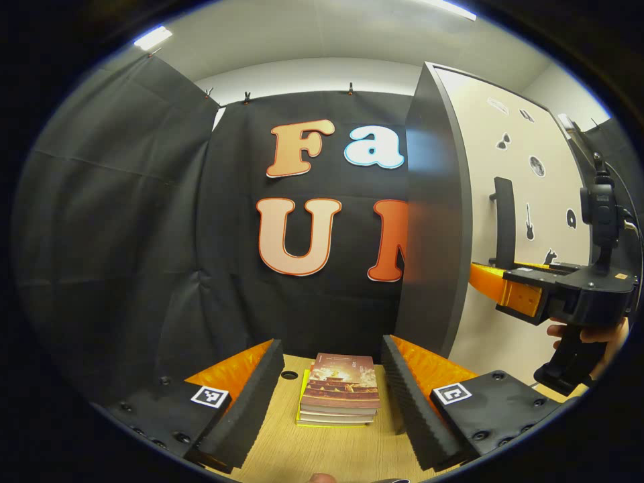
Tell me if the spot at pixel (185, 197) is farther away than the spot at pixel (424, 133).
yes
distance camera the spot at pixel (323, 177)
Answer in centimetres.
73.9 cm
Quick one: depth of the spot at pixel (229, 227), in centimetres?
78.7 cm
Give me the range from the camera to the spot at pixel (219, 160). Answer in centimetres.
79.6 cm
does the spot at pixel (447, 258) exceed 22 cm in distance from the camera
yes
